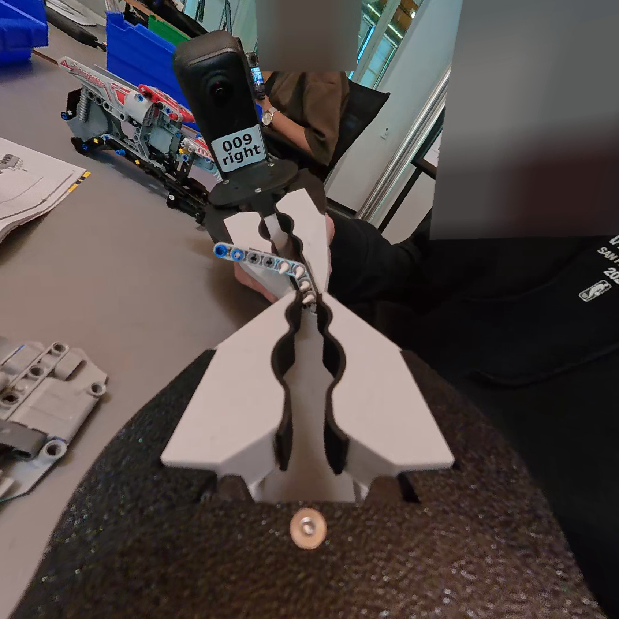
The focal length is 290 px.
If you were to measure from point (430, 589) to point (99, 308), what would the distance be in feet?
0.73

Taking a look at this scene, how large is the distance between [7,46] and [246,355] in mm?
568

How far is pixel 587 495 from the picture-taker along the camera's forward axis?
0.530 ft

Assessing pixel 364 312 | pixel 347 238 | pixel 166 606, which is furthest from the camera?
pixel 364 312

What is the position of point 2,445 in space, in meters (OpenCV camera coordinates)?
(-0.115, 0.051, 0.108)

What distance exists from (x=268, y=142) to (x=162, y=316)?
112.1 cm

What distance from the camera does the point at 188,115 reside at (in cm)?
32.8

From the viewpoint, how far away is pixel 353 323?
4.34 inches

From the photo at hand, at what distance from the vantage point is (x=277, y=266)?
15.6 cm

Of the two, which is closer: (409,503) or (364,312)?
(409,503)

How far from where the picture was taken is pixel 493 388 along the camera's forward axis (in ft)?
0.74

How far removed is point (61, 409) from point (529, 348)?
29.1 centimetres

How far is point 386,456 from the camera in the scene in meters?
0.06

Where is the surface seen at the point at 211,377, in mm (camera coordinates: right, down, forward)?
(-29, 20, 85)

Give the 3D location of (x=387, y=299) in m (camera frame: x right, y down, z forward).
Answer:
(0.097, -0.010, 0.362)

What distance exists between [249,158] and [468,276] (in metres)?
0.23

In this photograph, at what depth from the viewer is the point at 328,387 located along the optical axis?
24.5cm

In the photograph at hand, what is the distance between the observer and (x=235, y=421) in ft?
0.23

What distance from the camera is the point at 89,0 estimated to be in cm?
256.0

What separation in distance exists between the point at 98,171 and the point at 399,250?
1.157 feet

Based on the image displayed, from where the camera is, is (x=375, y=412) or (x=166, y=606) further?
(x=375, y=412)

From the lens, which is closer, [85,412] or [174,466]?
[174,466]

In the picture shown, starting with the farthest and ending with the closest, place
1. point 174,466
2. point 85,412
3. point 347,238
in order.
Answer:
point 347,238, point 85,412, point 174,466
